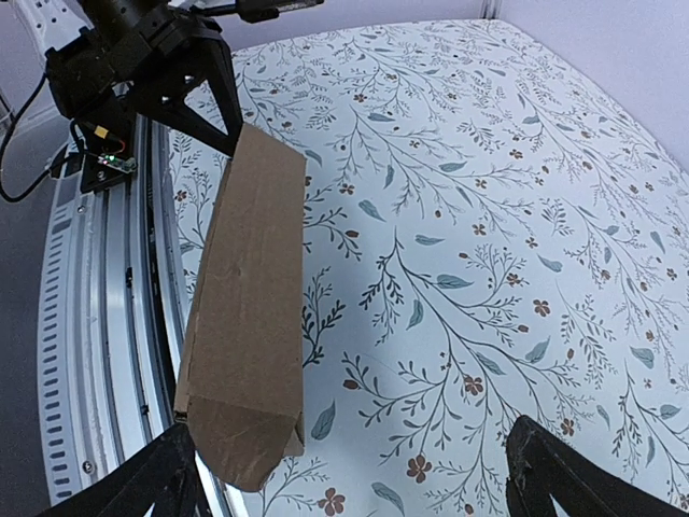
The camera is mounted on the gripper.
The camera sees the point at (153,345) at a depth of twenty-seven centimetres.
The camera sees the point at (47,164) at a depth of thirty-nine centimetres.
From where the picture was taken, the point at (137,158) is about thirty-eight centimetres away.
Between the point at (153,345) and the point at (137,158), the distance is twenty-four centimetres.
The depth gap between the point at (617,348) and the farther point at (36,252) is five centimetres.
